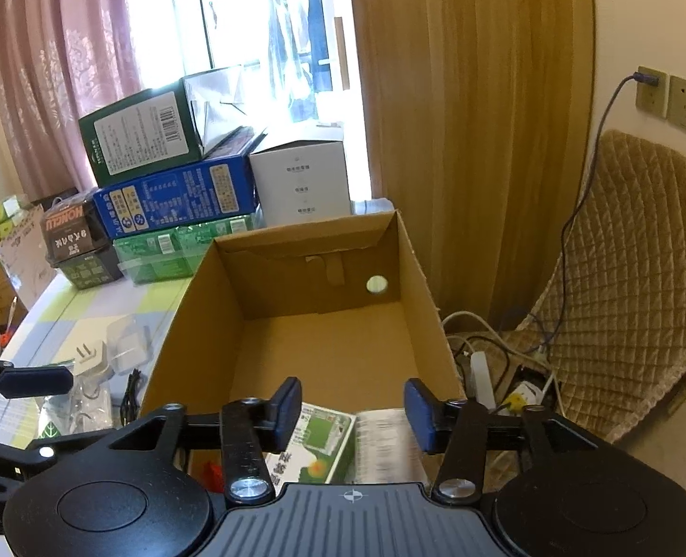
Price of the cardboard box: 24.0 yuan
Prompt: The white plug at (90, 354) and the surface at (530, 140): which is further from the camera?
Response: The surface at (530, 140)

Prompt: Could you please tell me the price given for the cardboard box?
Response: The price given for the cardboard box is 24.0 yuan.

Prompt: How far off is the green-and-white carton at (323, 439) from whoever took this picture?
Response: 24.4 centimeters

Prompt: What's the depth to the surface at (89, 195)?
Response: 49.5 centimeters

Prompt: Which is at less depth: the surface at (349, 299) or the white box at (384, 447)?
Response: The white box at (384, 447)

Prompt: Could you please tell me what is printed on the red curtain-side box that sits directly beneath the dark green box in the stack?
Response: The box directly beneath the dark green one is actually blue, not red, and it has white and yellow labels with printed text.

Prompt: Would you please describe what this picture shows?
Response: A black gripper is in front of an open cardboard box holding a couple of small packages, next to a table with stacked boxes and small items, with a window, a wooden panel and a quilted cover behind.

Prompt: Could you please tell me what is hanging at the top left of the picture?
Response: A pink patterned curtain.

